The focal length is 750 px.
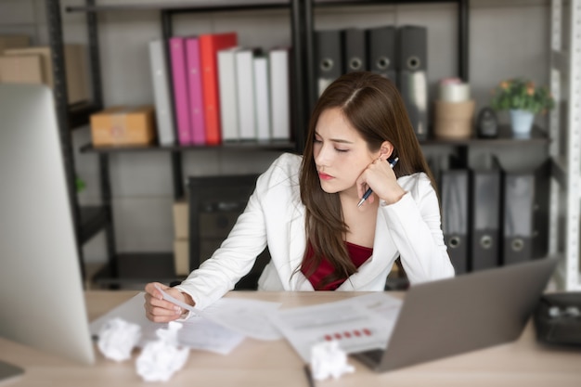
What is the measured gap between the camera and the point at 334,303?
1317 mm

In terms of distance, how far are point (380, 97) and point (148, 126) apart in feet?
4.50

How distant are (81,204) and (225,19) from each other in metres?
1.00

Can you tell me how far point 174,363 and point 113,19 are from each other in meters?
2.28

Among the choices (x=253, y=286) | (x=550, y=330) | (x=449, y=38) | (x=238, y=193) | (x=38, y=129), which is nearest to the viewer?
(x=38, y=129)

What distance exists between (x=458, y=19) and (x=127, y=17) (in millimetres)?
1312

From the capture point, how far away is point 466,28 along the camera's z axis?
9.37 feet

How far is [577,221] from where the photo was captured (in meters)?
2.64

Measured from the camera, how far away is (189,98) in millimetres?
2771

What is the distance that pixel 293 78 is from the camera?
105 inches

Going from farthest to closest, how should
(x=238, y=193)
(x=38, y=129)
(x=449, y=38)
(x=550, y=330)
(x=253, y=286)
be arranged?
(x=449, y=38) > (x=238, y=193) > (x=253, y=286) > (x=550, y=330) > (x=38, y=129)

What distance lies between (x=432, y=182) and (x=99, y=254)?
1922mm

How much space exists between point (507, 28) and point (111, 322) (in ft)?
7.21

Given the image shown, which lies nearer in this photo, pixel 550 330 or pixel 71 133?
pixel 550 330

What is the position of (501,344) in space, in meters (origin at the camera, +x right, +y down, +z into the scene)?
(0.31, 0.23, 1.12)

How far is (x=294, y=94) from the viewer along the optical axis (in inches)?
105

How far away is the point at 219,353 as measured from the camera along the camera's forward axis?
113cm

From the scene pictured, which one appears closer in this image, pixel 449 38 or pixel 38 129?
pixel 38 129

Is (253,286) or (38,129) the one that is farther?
(253,286)

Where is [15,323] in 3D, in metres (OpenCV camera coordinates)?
(-0.38, 0.18, 1.05)

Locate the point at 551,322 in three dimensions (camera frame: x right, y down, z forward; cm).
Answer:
(40, 20, 115)

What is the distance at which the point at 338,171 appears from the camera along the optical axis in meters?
1.71

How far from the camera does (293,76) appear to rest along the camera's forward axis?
2674 mm
